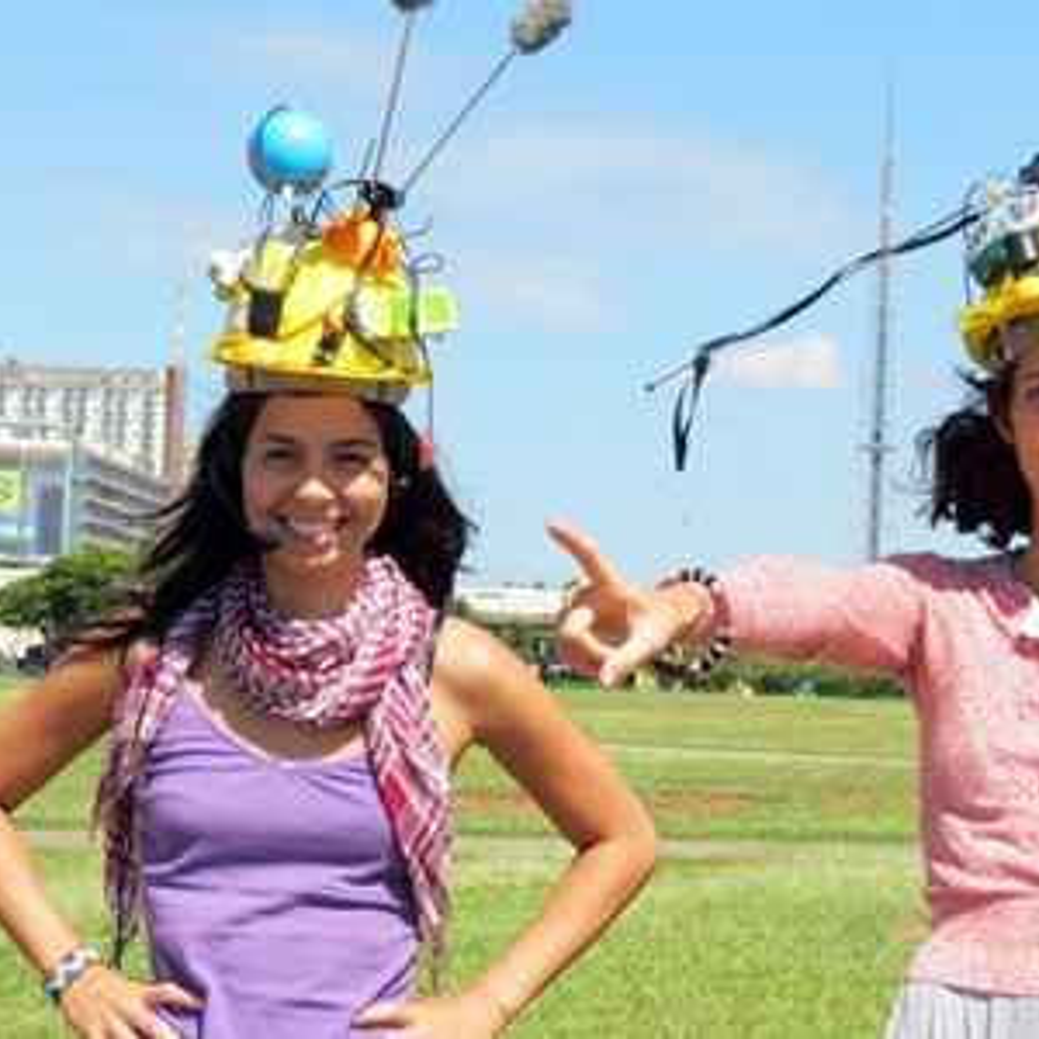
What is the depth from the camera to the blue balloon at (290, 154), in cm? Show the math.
Edges: (246, 150), (334, 151)
True size across the view: about 12.0 cm
Size in pixels = sqrt((334 - 246)^2 + (151 - 150)^2) = 88 px
Focal length: about 3110 px
Distance = focal length * true size / size in pixels = 3110 * 12.0 / 88 = 424.1 cm
